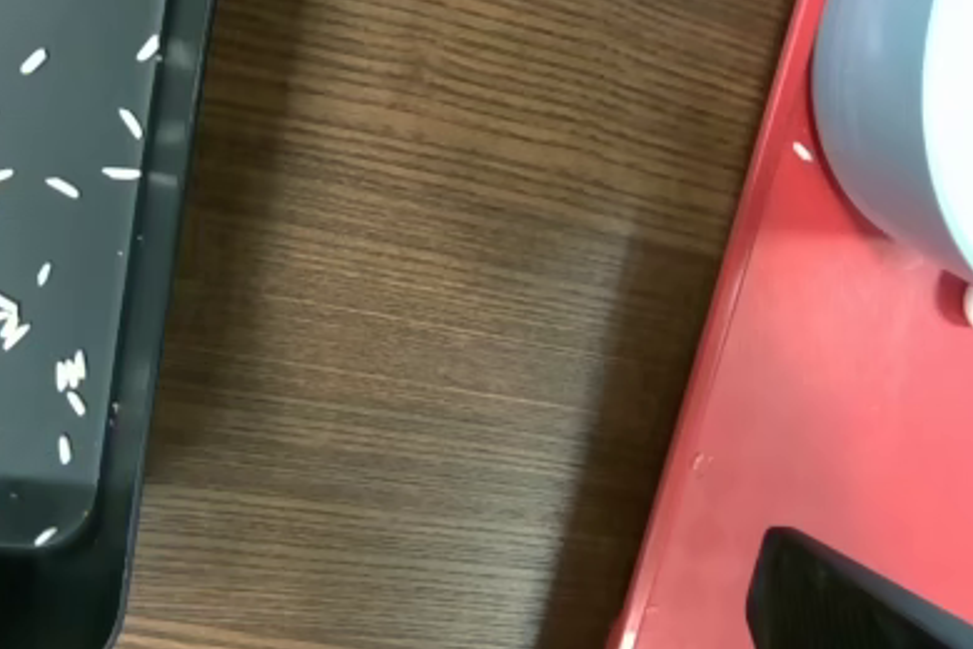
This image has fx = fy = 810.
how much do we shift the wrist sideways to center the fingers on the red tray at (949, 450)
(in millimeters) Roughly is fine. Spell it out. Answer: one hundred sixty-four millimetres right
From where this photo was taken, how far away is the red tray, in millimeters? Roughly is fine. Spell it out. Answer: two hundred twenty-six millimetres
